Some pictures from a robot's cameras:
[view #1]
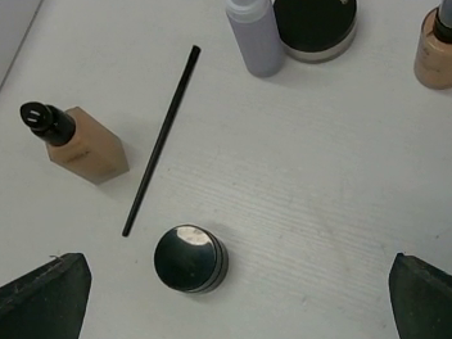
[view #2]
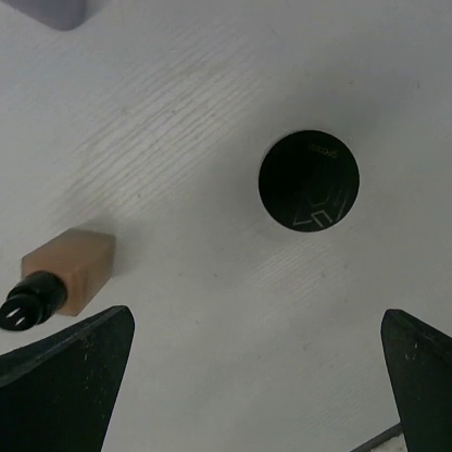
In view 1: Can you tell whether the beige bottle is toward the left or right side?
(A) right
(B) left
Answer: (B) left
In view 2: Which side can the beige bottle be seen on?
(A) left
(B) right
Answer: (A) left
